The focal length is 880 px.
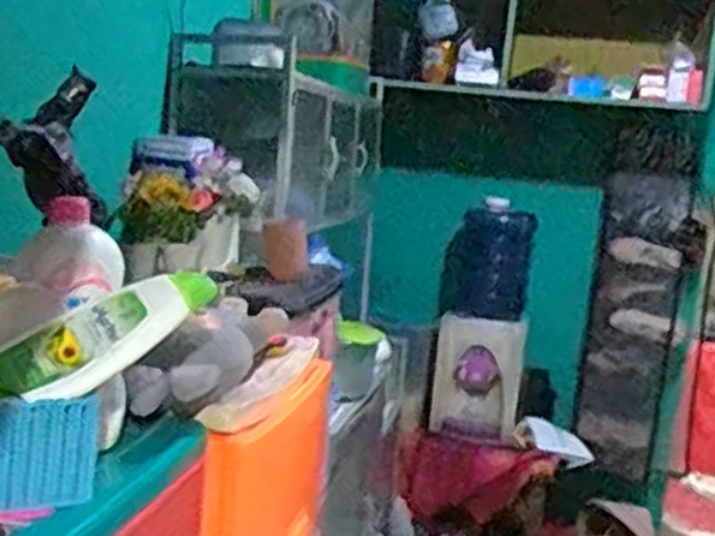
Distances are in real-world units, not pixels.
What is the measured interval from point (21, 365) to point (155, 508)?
212 mm

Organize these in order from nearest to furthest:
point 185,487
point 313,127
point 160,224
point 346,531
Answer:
point 185,487, point 160,224, point 313,127, point 346,531

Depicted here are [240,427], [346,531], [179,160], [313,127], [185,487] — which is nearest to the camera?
[185,487]

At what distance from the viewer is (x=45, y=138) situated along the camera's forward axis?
3.964 feet

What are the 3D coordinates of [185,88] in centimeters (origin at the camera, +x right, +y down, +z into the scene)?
(-38.9, -40.6, 197.1)

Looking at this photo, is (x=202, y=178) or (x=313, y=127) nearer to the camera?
(x=202, y=178)

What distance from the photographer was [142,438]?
93.2cm

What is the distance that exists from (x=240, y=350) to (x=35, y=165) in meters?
0.469

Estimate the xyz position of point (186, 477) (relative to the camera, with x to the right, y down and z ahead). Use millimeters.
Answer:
(-187, 229, 954)

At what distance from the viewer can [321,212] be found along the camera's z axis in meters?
2.330

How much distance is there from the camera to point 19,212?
1278 mm

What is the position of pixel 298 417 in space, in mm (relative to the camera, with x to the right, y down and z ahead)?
(-85, 215, 1259)

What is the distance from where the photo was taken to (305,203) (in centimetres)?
226.9

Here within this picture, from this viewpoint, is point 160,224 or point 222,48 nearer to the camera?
point 160,224

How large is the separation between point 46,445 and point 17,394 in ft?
0.163

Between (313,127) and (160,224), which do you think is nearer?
(160,224)

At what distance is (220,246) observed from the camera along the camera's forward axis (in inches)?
63.81

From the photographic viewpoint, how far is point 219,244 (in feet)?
5.317

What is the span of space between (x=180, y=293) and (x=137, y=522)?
0.225 metres

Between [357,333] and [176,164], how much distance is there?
2.352 ft

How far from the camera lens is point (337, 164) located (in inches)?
92.15

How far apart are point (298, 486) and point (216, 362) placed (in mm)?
353

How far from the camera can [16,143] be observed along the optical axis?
1172mm
